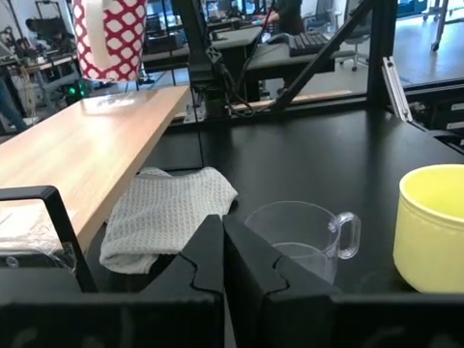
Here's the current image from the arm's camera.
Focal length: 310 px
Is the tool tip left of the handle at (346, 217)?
Yes.
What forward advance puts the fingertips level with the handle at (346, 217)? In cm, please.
12.3 centimeters or so.
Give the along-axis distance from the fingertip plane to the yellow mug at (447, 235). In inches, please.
Approx. 3.6 inches.
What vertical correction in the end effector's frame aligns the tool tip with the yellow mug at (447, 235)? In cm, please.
Go 5.6 centimeters down.
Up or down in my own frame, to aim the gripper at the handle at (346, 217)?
Move the gripper down.
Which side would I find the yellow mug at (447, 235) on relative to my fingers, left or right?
My answer: right.
